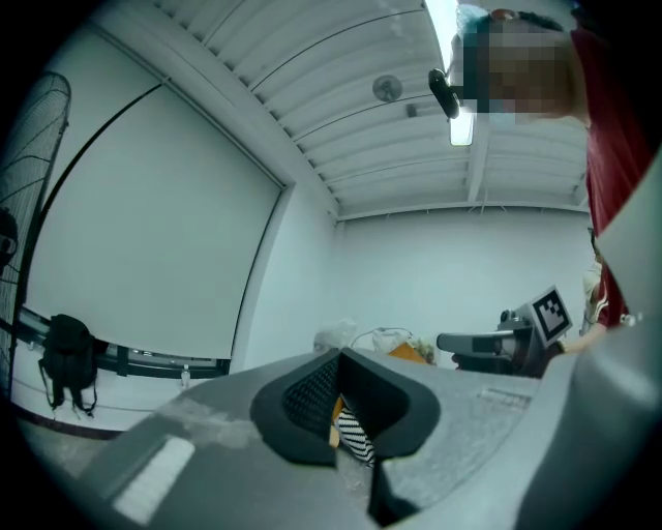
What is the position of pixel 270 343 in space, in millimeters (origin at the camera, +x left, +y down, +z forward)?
(592, 708, 1312)

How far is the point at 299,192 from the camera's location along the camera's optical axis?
1.749 meters

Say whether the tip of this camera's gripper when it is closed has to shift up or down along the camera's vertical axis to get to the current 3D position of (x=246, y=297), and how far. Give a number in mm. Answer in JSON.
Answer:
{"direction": "down", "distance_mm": 229}

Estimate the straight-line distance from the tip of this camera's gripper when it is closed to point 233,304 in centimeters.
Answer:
147.4

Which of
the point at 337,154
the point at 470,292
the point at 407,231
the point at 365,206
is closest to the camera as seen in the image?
the point at 470,292

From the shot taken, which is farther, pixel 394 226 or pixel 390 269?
pixel 394 226

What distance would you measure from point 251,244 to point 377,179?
5.518 ft

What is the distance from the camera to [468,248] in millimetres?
1522

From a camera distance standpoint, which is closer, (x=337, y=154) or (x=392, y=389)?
(x=392, y=389)

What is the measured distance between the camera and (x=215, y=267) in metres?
1.117

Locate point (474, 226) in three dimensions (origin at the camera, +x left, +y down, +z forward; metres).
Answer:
(-1.783, -0.525, 1.558)

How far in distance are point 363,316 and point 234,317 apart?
4.576 feet

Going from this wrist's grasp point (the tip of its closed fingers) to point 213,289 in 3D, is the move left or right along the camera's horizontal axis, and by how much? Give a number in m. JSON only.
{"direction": "left", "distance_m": 0.999}

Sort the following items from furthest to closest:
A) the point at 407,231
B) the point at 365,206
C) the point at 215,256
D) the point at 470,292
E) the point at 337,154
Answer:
1. the point at 365,206
2. the point at 407,231
3. the point at 337,154
4. the point at 470,292
5. the point at 215,256

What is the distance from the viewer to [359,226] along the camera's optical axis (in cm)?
234.6

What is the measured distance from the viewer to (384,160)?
1.560 meters

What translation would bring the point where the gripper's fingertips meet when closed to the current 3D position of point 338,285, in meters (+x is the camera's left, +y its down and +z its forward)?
(-0.057, 0.193, 2.018)

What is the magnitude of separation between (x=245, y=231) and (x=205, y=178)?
60.3 cm

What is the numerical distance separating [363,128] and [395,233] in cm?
133.2

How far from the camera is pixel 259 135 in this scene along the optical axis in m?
1.181

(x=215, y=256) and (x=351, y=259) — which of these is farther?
(x=351, y=259)

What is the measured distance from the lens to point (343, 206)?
2.395m

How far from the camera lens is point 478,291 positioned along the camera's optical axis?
132.7cm

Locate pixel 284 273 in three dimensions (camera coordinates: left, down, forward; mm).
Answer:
(496, 66, 1532)

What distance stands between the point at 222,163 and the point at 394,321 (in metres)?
2.401

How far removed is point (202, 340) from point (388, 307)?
6.099ft

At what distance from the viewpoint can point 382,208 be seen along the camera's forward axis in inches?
80.76
